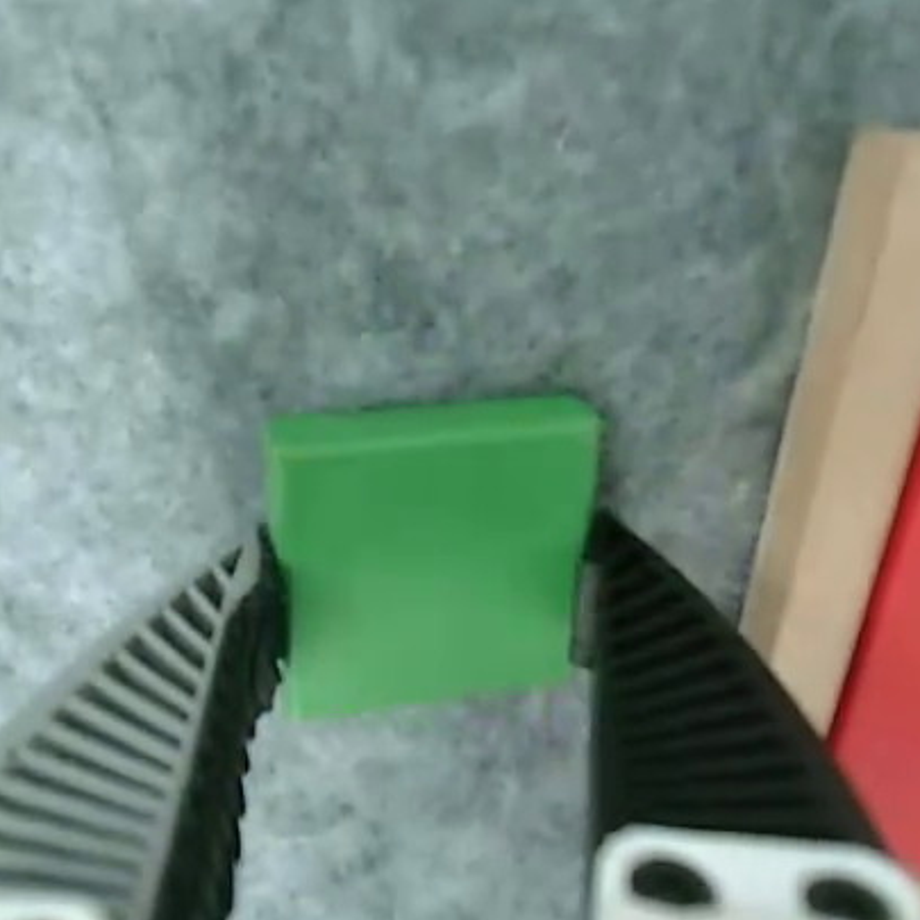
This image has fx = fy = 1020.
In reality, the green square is 1.3 inches wide.
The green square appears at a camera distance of 4.4 inches.
